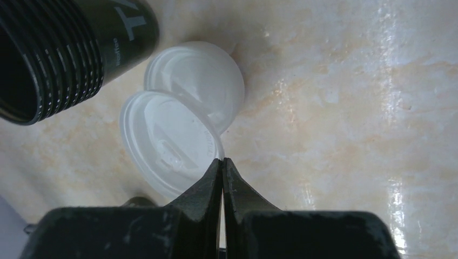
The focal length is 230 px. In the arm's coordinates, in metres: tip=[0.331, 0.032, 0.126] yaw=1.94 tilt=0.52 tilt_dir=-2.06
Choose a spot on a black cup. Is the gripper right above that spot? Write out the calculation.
Black cup: at (73, 41)
Spot straight below the gripper: (262, 103)
Error right in the image ≈ -0.100 m
Error up in the image ≈ 0.070 m
Image right, in the arm's axes = (cos(yaw), sin(yaw)) = (cos(1.94), sin(1.94)) = (-0.361, 0.933)
Image up, in the arm's axes = (-sin(yaw), cos(yaw)) = (-0.933, -0.361)
Move = error right × image right + error up × image up = -0.100 × (-0.361, 0.933) + 0.070 × (-0.933, -0.361) = (-0.029, -0.119) m
Target = tip + move = (0.331, 0.032) + (-0.029, -0.119) = (0.302, -0.087) m
Distance to move = √((-0.029)² + (-0.119)²) = 0.122 m
Lined up (within 0.02 m)? 0.122 ≥ 0.02, so no
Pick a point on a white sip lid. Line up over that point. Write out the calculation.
White sip lid: at (177, 115)
Spot straight below the gripper: (262, 103)
Error right in the image ≈ -0.040 m
Error up in the image ≈ 0.022 m (as if seen from straight overhead; perspective puts the point's pixel below the landing spot)
Image right, in the arm's axes = (cos(yaw), sin(yaw)) = (cos(1.94), sin(1.94)) = (-0.361, 0.933)
Image up, in the arm's axes = (-sin(yaw), cos(yaw)) = (-0.933, -0.361)
Move = error right × image right + error up × image up = -0.040 × (-0.361, 0.933) + 0.022 × (-0.933, -0.361) = (-0.006, -0.045) m
Target = tip + move = (0.331, 0.032) + (-0.006, -0.045) = (0.325, -0.013) m
Distance to move = √((-0.006)² + (-0.045)²) = 0.045 m
Lined up already (within 0.02 m)? 0.045 ≥ 0.02, so no
